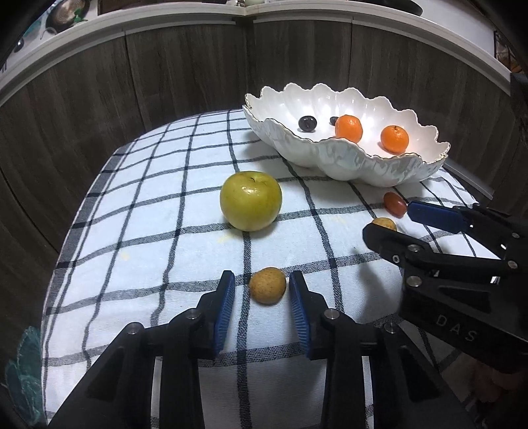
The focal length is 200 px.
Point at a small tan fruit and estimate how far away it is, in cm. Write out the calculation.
Position in the image: (267, 285)
Endpoints: (249, 286), (286, 286)
Span in pixels = 286 - 249 = 37 px
Real span: about 2.2 cm
Distance = focal length * real span / span in pixels = 200 * 2.2 / 37 = 11.9 cm
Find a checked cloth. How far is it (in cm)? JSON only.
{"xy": [148, 231], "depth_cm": 16.5}
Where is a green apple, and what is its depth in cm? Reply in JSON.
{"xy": [251, 201], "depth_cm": 13.8}
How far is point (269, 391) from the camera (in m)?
0.083
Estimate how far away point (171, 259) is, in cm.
14.6
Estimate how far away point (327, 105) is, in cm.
31.3
